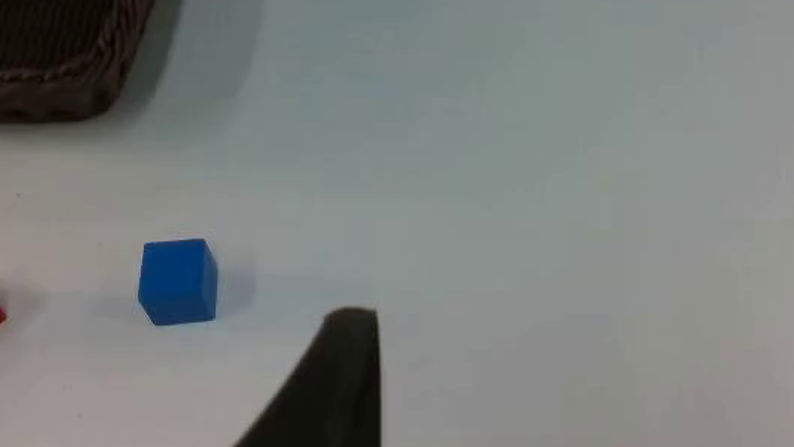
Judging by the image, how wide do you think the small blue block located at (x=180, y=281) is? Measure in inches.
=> 1.5 in
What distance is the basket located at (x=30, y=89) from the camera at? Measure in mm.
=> 477 mm
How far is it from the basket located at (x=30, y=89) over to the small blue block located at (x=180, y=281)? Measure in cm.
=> 14.2 cm
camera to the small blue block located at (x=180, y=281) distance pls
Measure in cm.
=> 41.7 cm
